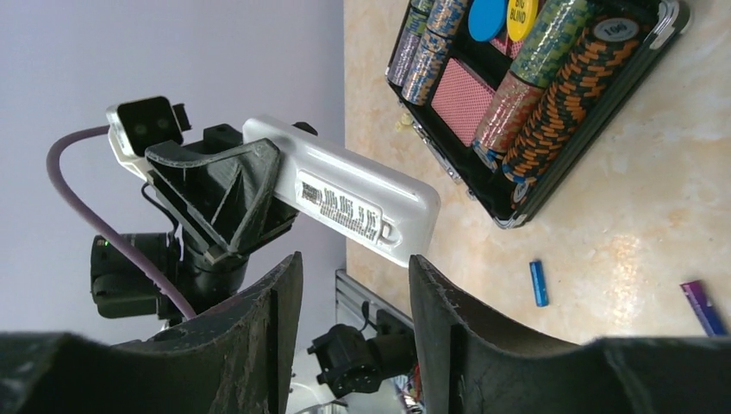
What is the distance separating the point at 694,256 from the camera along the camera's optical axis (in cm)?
25.1

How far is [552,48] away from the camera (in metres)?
0.29

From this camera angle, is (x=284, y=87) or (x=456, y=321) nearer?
(x=456, y=321)

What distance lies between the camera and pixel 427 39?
0.42 m

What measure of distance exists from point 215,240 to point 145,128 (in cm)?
11.5

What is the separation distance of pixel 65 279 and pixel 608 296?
0.78 m

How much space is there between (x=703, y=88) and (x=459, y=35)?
23.6cm

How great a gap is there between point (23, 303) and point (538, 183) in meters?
0.78

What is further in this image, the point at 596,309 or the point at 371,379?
the point at 371,379

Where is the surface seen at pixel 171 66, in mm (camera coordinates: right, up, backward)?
(-344, 252, -652)

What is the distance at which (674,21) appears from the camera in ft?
0.74

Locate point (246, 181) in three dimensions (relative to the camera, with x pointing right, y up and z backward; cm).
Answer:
(-7.3, 1.7, -22.6)

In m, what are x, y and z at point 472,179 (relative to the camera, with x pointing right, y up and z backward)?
(0.111, 0.031, -0.386)

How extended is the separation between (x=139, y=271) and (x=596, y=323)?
38.1 centimetres

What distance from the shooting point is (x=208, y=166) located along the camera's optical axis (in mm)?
243

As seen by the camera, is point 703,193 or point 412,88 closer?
point 703,193

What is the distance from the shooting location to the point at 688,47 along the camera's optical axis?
246 mm

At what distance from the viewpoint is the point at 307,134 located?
0.21 m

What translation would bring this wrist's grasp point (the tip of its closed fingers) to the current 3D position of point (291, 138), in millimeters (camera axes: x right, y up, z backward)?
(-37, 60, -60)

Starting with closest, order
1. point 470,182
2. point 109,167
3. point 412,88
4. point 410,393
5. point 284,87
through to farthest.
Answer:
point 470,182
point 412,88
point 410,393
point 109,167
point 284,87

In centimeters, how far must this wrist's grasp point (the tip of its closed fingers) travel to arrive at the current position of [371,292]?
56.9

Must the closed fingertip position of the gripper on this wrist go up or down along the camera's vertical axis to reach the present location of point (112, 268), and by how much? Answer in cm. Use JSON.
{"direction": "down", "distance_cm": 2.5}

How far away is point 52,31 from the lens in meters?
0.57

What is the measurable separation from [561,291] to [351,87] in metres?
0.53

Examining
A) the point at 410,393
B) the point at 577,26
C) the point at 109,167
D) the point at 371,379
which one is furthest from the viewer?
the point at 109,167

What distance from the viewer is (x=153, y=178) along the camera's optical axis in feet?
0.86

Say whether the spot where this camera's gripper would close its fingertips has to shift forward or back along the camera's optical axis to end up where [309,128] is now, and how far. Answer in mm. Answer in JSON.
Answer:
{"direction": "forward", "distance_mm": 72}
